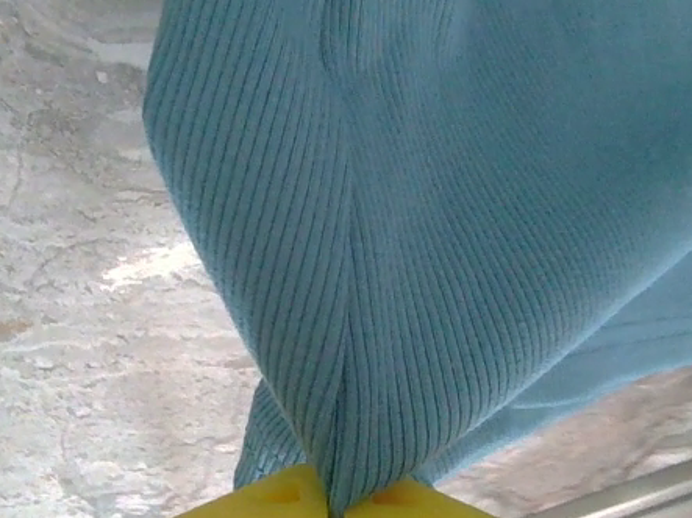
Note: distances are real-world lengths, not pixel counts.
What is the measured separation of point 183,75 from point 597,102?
0.12 metres

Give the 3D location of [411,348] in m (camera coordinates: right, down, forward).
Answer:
(0.010, 0.014, 0.099)

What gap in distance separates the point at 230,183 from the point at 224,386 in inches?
4.45

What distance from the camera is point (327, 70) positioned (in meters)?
0.14

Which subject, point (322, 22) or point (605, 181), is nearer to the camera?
point (322, 22)

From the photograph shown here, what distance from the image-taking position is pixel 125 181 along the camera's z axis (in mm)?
156

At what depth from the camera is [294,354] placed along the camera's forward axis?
3.44 inches

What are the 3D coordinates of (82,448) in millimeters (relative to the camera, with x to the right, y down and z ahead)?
(-85, 61, 193)

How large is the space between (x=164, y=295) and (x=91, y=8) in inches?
3.05

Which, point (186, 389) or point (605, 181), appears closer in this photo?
point (605, 181)

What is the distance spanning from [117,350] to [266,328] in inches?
4.21

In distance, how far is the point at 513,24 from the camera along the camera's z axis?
16.0 cm

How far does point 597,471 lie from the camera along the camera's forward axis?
271 mm

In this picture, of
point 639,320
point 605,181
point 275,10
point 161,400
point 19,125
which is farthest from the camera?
point 639,320

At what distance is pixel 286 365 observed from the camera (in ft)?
0.28

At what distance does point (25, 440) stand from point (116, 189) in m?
0.09

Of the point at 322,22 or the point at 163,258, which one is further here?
the point at 163,258

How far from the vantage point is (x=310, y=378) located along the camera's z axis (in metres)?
0.09

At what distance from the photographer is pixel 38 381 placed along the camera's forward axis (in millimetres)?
177

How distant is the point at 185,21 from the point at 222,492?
0.17 metres

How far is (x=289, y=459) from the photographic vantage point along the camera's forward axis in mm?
94

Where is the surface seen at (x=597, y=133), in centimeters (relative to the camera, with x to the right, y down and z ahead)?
(6.9, -3.4, 17.0)

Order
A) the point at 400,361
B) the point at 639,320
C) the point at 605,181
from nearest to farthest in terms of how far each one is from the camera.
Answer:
the point at 400,361, the point at 605,181, the point at 639,320
